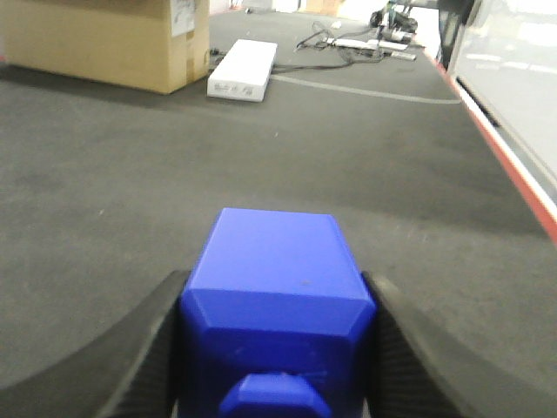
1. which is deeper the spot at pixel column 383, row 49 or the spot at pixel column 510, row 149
the spot at pixel column 383, row 49
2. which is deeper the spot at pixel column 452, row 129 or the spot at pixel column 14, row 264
the spot at pixel column 452, row 129
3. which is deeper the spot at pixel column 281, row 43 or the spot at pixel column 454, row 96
the spot at pixel column 281, row 43
